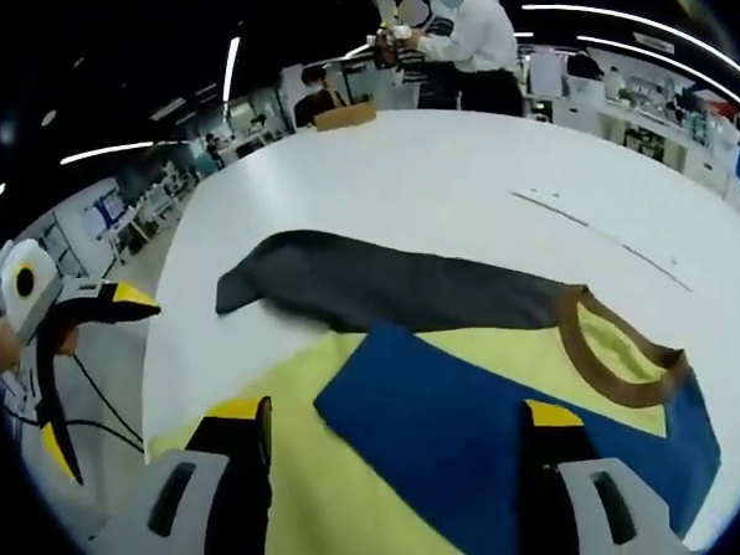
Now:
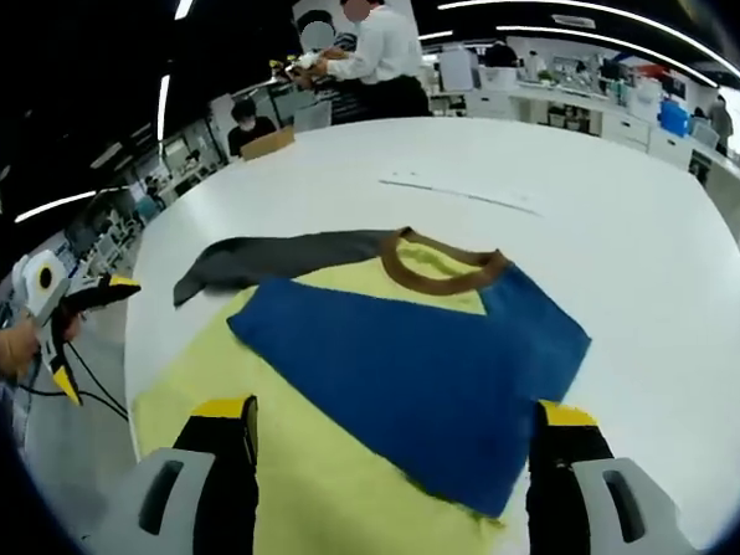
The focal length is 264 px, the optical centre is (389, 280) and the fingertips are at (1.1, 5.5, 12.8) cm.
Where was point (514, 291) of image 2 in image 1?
[687, 406]
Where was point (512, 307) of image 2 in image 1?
[684, 427]
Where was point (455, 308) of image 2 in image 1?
[642, 428]
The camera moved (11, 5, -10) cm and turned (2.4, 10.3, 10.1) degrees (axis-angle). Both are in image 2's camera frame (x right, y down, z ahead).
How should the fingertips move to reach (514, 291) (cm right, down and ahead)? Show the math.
In image 1: (687, 406)
Lens distortion: too large to triangulate
Estimated depth ~ 21.2 cm
Right of the camera ~ 10.9 cm
Down from the camera ~ 0.9 cm
Offset = (right, down, depth) - fingertips = (10.9, 0.9, 21.2) - (1.1, 5.5, 12.8) = (9.8, -4.6, 8.4) cm
Between the fingers? no
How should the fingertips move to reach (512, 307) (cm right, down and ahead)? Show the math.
In image 1: (684, 427)
Lens distortion: too large to triangulate
Estimated depth ~ 20.2 cm
Right of the camera ~ 10.2 cm
Down from the camera ~ 2.2 cm
Offset = (right, down, depth) - fingertips = (10.2, 2.2, 20.2) - (1.1, 5.5, 12.8) = (9.1, -3.3, 7.4) cm
Between the fingers? no
